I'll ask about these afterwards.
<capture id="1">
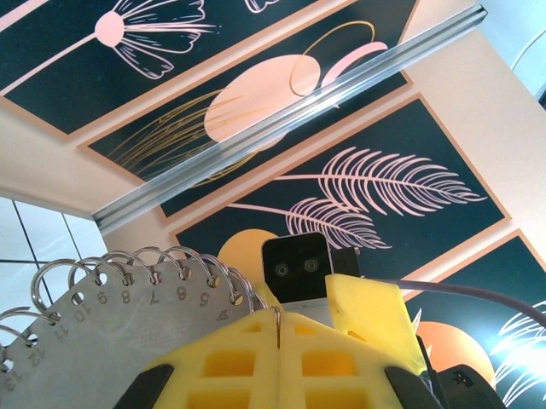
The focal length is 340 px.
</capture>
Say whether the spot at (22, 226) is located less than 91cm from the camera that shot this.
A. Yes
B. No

A.

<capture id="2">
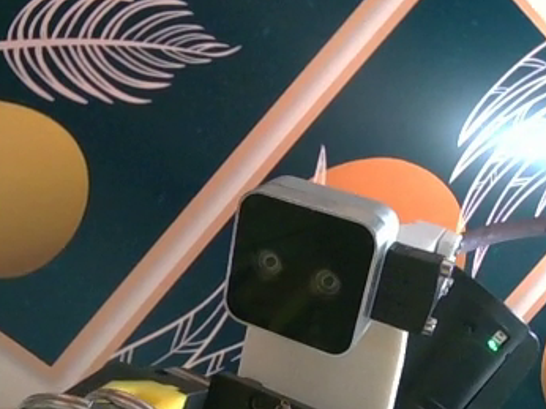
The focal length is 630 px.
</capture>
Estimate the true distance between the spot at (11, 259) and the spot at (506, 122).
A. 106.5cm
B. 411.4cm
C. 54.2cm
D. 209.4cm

C.

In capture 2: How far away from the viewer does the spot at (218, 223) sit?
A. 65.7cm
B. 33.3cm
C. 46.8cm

A.

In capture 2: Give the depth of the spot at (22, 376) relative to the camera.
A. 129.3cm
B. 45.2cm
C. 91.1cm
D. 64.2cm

D.

